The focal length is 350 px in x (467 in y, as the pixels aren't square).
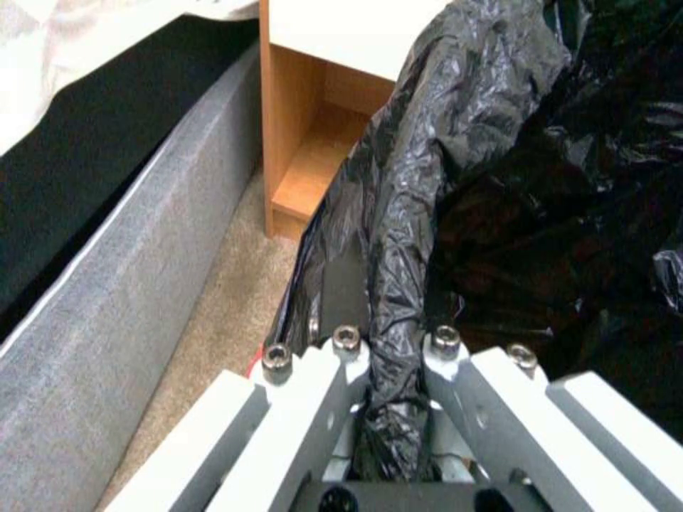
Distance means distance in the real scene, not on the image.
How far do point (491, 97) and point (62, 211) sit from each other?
386 mm

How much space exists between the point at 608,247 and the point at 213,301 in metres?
0.523

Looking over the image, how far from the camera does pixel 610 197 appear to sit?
7.17 inches

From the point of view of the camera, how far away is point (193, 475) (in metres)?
0.063

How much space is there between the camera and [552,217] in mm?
193

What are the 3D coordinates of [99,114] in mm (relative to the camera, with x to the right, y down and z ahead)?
(-247, -108, 349)

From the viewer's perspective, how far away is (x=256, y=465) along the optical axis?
6.4 centimetres

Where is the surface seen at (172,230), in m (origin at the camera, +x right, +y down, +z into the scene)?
(-0.222, -0.025, 0.449)

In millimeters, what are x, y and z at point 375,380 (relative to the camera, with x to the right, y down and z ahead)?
(9, 26, 95)

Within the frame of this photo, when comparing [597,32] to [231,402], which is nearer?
[231,402]

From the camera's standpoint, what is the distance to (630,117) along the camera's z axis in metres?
0.165

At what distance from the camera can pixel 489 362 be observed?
0.273ft

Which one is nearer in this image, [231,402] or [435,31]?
[231,402]

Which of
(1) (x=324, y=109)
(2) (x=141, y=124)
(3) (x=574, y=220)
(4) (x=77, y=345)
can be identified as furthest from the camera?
(1) (x=324, y=109)

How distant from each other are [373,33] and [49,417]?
0.439m

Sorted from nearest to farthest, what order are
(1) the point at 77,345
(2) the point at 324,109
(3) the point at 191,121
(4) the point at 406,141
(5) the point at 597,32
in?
1. (4) the point at 406,141
2. (5) the point at 597,32
3. (1) the point at 77,345
4. (3) the point at 191,121
5. (2) the point at 324,109

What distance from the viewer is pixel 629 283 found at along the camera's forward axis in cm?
19.2

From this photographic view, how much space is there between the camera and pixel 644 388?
0.195 m

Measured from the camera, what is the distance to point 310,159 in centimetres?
69.9

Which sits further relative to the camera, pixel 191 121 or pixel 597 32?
pixel 191 121

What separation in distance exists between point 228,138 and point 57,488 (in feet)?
1.348

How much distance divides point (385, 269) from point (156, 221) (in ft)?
1.276

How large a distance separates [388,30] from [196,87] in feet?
0.963
